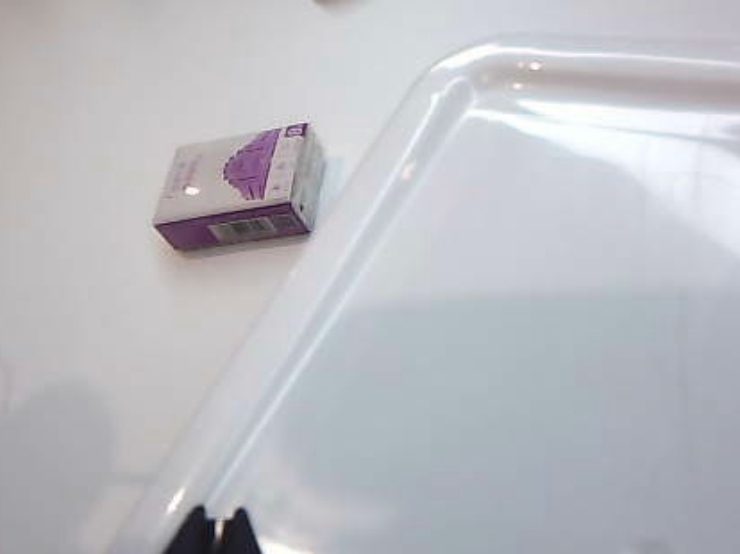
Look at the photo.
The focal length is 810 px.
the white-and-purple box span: 3.2 in.
